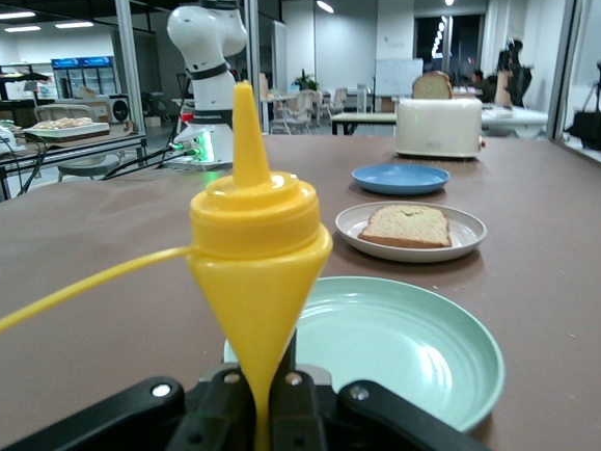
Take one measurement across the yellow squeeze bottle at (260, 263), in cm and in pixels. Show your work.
True size ~ 4.0 cm
Edges: (200, 286), (331, 238)
Size in the image = sqrt((331 - 200)**2 + (286 - 238)**2) = 140 px
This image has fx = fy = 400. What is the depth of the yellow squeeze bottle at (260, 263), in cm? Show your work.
Depth = focal length * true size / size in the image = 400 * 4.0 / 140 = 11.4 cm
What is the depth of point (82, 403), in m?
0.277
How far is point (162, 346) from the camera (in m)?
0.337
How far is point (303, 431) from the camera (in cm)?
8.9
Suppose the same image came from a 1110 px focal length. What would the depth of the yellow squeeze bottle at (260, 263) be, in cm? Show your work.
Depth = focal length * true size / size in the image = 1110 * 4.0 / 140 = 31.7 cm
